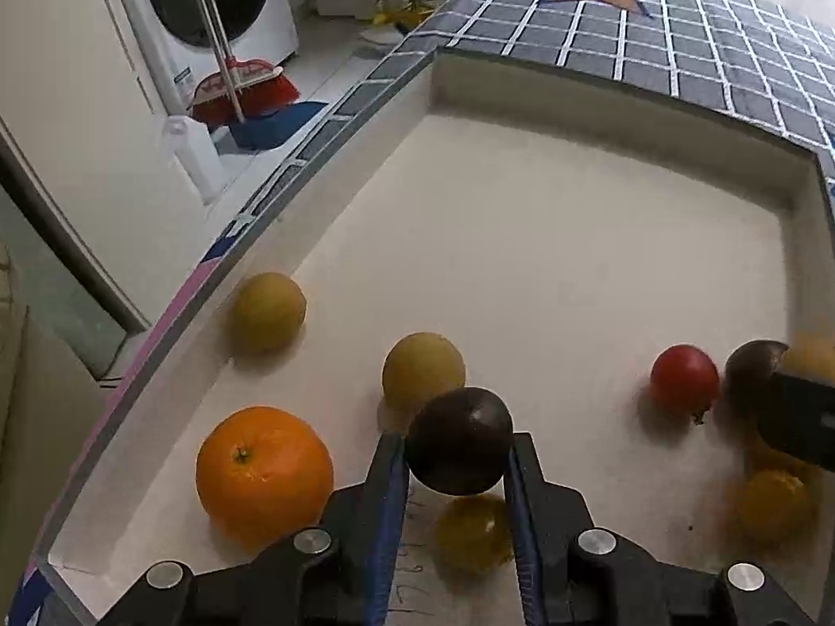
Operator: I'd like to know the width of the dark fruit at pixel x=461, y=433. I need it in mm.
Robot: 24 mm.
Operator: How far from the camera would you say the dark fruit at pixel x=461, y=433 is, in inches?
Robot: 4.2 in.
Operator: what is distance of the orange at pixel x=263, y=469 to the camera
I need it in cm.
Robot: 11.1 cm.
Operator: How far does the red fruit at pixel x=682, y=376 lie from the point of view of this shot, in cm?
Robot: 13.5 cm.
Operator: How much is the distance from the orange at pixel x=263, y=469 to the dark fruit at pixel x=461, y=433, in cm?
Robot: 5.0 cm.
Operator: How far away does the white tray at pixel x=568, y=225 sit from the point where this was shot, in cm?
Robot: 20.0 cm.
